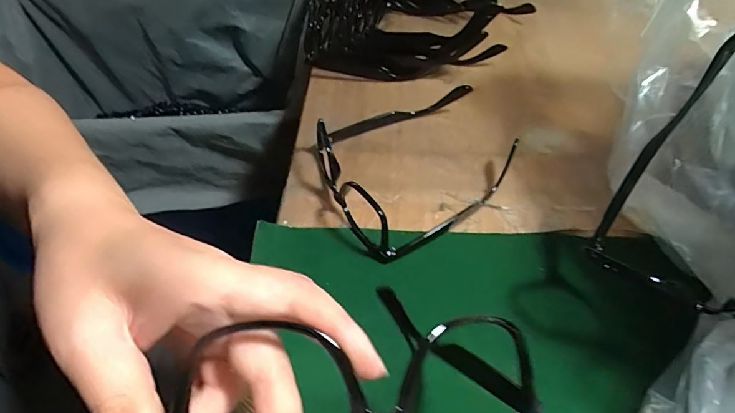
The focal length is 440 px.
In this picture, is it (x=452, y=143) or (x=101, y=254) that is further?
(x=452, y=143)

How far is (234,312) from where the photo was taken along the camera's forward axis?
0.495 feet

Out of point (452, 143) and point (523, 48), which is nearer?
point (452, 143)

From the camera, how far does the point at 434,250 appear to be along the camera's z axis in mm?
333

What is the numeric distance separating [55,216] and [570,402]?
11.06 inches

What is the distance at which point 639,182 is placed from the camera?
0.30 meters

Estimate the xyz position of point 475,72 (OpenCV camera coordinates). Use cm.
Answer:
(11.8, -14.7, 47.4)

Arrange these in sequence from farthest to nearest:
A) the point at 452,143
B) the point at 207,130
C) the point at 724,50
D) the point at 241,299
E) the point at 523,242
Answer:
1. the point at 207,130
2. the point at 452,143
3. the point at 523,242
4. the point at 724,50
5. the point at 241,299

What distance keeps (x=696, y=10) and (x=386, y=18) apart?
34.7cm

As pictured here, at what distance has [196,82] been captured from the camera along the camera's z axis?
3.261 feet

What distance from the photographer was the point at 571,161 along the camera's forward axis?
1.275 feet

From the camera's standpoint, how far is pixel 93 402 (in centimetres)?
14.4

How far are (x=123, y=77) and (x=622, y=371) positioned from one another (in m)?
1.08

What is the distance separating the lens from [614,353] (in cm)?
27.1

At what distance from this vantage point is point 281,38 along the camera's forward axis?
2.827 feet

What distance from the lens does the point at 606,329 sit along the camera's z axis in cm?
27.9

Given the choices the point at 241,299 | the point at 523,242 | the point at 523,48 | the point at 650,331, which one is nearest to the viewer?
the point at 241,299

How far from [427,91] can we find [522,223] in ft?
0.61

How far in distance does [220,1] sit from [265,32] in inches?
3.80

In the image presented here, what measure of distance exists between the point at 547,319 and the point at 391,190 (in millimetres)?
157

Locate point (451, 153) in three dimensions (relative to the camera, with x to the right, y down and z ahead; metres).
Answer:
(0.076, -0.048, 0.396)

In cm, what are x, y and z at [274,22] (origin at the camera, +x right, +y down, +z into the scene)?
(-17.5, -35.0, 83.6)
